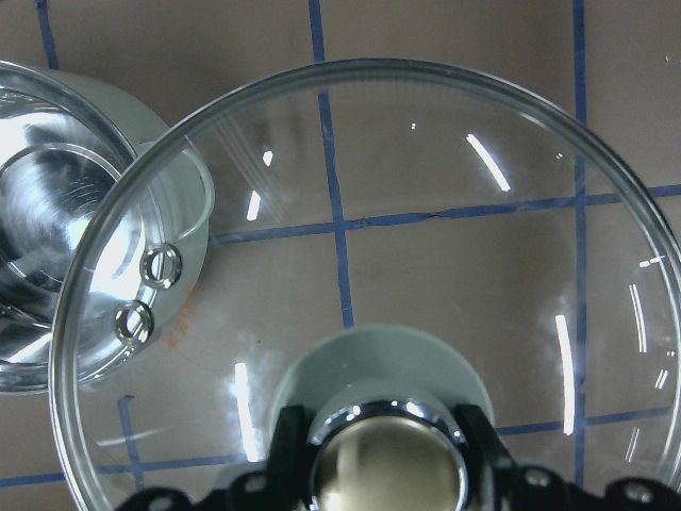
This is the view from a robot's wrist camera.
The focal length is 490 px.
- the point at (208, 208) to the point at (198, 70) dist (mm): 168
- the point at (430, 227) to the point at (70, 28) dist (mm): 375
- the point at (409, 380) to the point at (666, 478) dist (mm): 132
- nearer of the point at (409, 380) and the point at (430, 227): point at (409, 380)
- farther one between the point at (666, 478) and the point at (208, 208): point at (208, 208)
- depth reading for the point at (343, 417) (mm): 133
